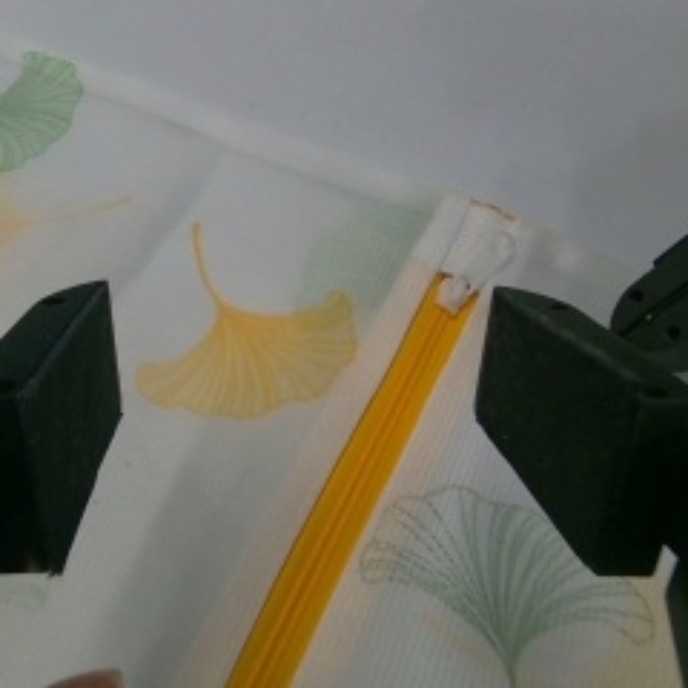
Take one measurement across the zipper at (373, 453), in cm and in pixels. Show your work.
Physical span ≈ 1.1 cm
Edge pixels: (350, 441), (393, 463)
Apparent span = √((393 - 350)² + (463 - 441)²) = 48 px
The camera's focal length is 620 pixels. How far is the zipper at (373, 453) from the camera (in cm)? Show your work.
Depth = focal length × physical span / apparent span = 620 × 1.1 / 48 = 14.2 cm
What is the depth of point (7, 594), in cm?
12.4
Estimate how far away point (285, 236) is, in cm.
17.0
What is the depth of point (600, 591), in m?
0.12
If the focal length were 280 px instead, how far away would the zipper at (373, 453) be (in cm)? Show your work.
Depth = focal length × physical span / apparent span = 280 × 1.1 / 48 = 6.4 cm
